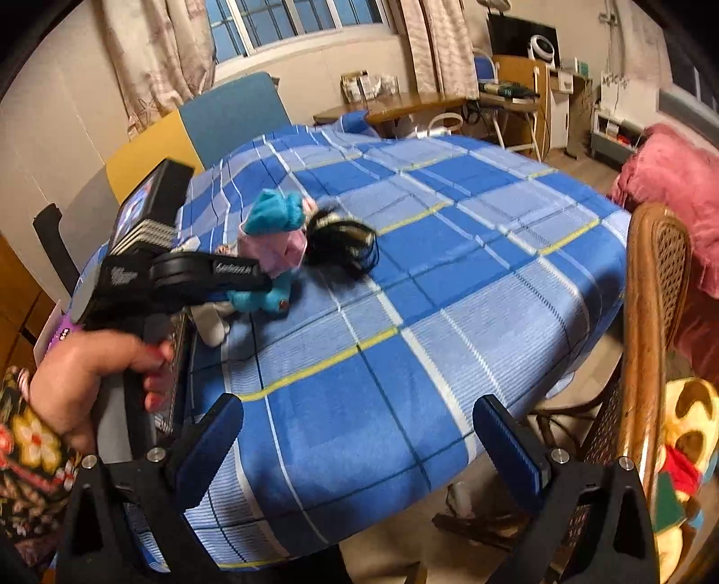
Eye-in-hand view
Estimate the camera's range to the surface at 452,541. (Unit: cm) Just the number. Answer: 48.2
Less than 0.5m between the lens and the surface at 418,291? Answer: Yes.
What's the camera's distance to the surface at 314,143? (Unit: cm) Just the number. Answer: 66.5
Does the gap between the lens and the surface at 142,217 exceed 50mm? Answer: Yes.
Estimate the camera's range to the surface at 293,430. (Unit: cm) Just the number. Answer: 20.1
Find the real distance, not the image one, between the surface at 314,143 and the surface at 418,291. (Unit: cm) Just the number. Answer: 63.5
